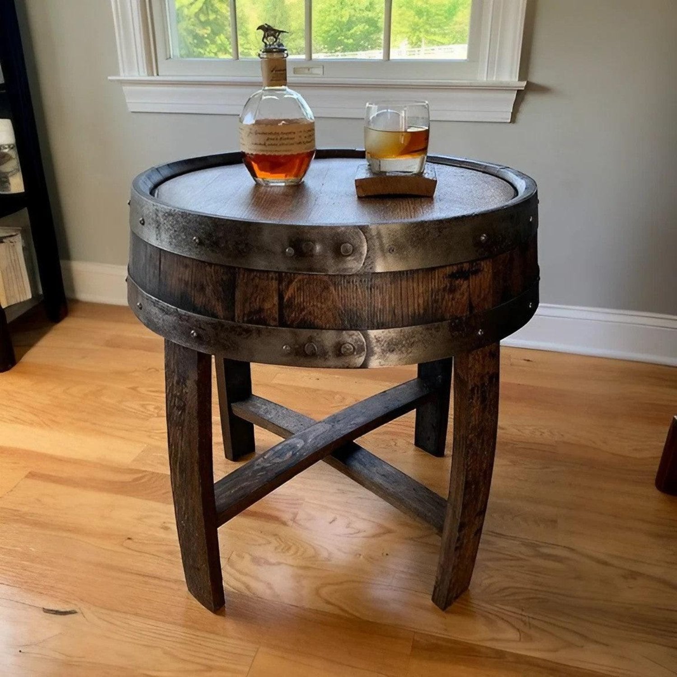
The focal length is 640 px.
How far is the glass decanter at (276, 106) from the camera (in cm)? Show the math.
Endpoints: (271, 25), (277, 185)
True size ~ 23.8 cm
Size in the image = sqrt((277 - 271)**2 + (185 - 25)**2) = 160 px
Depth = focal length * true size / size in the image = 640 * 23.8 / 160 = 95.2 cm
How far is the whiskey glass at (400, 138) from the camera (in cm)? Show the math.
Endpoints: (396, 103), (396, 174)
True size ~ 10.4 cm
Size in the image = 174 - 103 = 71 px
Depth = focal length * true size / size in the image = 640 * 10.4 / 71 = 93.7 cm
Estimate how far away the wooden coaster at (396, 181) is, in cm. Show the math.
Endpoints: (354, 180), (437, 180)
True size ~ 11.8 cm
Size in the image = 437 - 354 = 83 px
Depth = focal length * true size / size in the image = 640 * 11.8 / 83 = 91.0 cm
